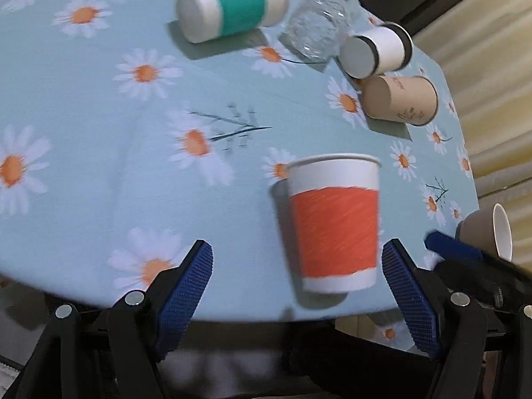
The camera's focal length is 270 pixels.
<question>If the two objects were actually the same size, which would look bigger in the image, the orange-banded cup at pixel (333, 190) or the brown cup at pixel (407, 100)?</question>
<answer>the orange-banded cup</answer>
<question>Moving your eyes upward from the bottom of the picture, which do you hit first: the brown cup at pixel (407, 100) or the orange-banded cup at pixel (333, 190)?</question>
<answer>the orange-banded cup</answer>
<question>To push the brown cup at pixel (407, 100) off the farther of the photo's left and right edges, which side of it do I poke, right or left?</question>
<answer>right</answer>
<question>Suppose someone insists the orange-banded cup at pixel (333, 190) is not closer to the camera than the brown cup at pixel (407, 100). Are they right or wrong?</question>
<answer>wrong</answer>
